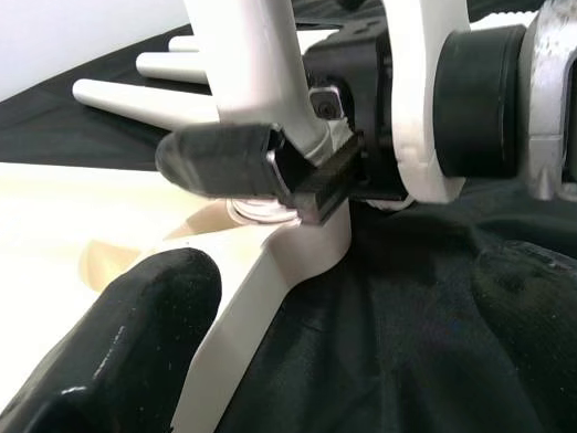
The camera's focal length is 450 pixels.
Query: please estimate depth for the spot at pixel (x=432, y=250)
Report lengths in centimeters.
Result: 19.9 cm
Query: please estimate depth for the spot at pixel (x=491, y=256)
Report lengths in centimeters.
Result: 8.7 cm
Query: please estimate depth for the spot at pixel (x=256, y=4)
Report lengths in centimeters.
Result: 14.3 cm
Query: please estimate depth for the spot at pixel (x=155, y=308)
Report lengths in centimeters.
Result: 7.3 cm
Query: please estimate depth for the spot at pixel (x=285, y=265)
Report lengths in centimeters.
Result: 18.8 cm
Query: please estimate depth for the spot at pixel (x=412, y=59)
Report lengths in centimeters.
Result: 11.8 cm
